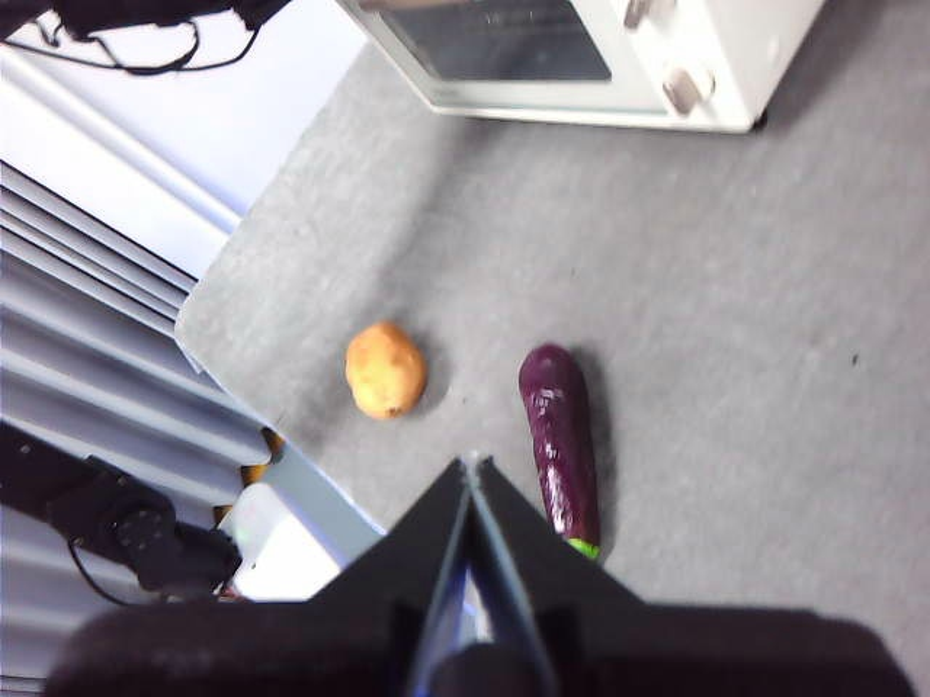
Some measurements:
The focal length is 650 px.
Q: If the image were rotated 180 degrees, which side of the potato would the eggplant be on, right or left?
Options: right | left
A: left
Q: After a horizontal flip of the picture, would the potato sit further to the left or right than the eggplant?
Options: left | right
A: right
